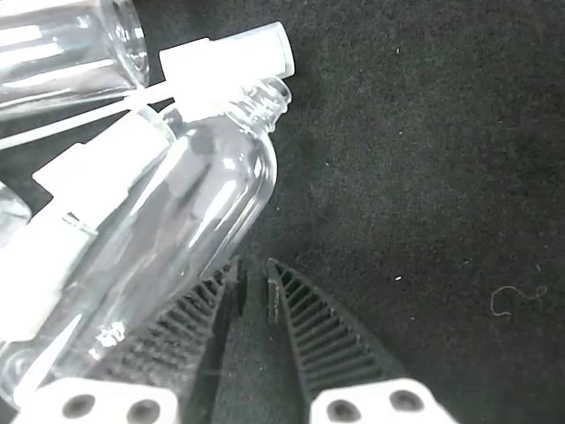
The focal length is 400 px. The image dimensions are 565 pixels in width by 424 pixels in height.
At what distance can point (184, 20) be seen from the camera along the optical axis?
0.157 metres

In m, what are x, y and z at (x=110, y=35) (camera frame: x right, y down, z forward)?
(-0.056, -0.058, 0.136)

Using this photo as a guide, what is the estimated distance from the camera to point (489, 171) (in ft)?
0.508

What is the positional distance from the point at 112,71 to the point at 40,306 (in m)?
0.082

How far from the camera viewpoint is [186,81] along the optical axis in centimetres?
13.4

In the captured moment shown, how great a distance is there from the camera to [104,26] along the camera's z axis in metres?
0.134

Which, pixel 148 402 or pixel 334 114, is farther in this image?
pixel 334 114

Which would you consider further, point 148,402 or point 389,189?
point 389,189

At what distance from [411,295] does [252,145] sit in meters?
0.084

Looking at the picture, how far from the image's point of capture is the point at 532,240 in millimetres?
155

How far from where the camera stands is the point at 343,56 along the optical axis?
6.15 inches

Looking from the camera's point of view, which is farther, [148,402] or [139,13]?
[139,13]

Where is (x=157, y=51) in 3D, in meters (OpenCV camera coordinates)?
(-0.047, -0.061, 0.157)

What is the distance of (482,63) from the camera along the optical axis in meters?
0.155

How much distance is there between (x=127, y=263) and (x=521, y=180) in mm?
152

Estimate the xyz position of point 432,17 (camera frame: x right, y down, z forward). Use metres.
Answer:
(0.059, -0.073, 0.155)

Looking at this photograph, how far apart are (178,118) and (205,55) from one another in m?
0.024

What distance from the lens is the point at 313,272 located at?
0.515 ft

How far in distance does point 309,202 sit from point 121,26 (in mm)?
91

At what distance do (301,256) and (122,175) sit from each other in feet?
0.237

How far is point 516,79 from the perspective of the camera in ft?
0.506
